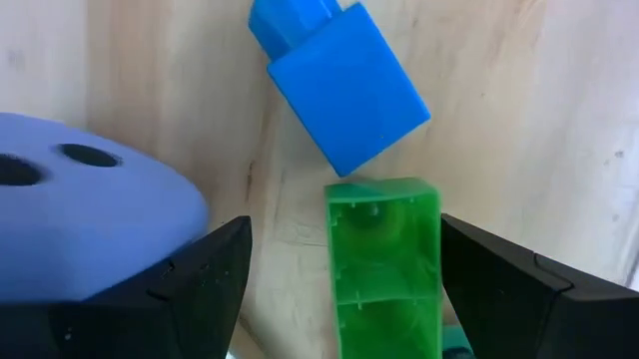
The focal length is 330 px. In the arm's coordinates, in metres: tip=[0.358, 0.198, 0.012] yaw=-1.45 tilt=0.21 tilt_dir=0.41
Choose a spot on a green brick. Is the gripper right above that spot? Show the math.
Green brick: pixel (384, 264)
Going straight down, the gripper lands at: (349, 234)
Gap right in the image ≈ 0.010 m
Gap up in the image ≈ -0.005 m
Image right, in the arm's axes = (cos(yaw), sin(yaw)) = (cos(-1.45), sin(-1.45)) = (0.121, -0.993)
Image up, in the arm's axes = (-sin(yaw), cos(yaw)) = (0.993, 0.121)
Move = gap right × image right + gap up × image up = 0.010 × (0.121, -0.993) + (-0.005) × (0.993, 0.121) = (-0.004, -0.011) m
Target = tip + move = (0.358, 0.198) + (-0.004, -0.011) = (0.354, 0.187) m
Length of the move = √((-0.004)² + (-0.011)²) = 0.012 m
Lined up (within 0.02 m)? 0.012 < 0.02, so yes
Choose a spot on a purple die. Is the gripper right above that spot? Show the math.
Purple die: pixel (81, 219)
Going straight down, the gripper lands at: (349, 234)
Gap right in the image ≈ -0.055 m
Gap up in the image ≈ 0.017 m
Image right, in the arm's axes = (cos(yaw), sin(yaw)) = (cos(-1.45), sin(-1.45)) = (0.121, -0.993)
Image up, in the arm's axes = (-sin(yaw), cos(yaw)) = (0.993, 0.121)
Move = gap right × image right + gap up × image up = -0.055 × (0.121, -0.993) + 0.017 × (0.993, 0.121) = (0.010, 0.057) m
Target = tip + move = (0.358, 0.198) + (0.010, 0.057) = (0.368, 0.255) m
Length of the move = √(0.010² + 0.057²) = 0.058 m
Lined up (within 0.02 m)? 0.058 ≥ 0.02, so no
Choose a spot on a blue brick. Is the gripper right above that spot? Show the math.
Blue brick: pixel (339, 85)
Going straight down, the gripper lands at: (349, 234)
Gap right in the image ≈ -0.003 m
Gap up in the image ≈ 0.047 m
Image right, in the arm's axes = (cos(yaw), sin(yaw)) = (cos(-1.45), sin(-1.45)) = (0.121, -0.993)
Image up, in the arm's axes = (-sin(yaw), cos(yaw)) = (0.993, 0.121)
Move = gap right × image right + gap up × image up = -0.003 × (0.121, -0.993) + 0.047 × (0.993, 0.121) = (0.046, 0.009) m
Target = tip + move = (0.358, 0.198) + (0.046, 0.009) = (0.404, 0.207) m
Length of the move = √(0.046² + 0.009²) = 0.047 m
Lined up (within 0.02 m)? 0.047 ≥ 0.02, so no
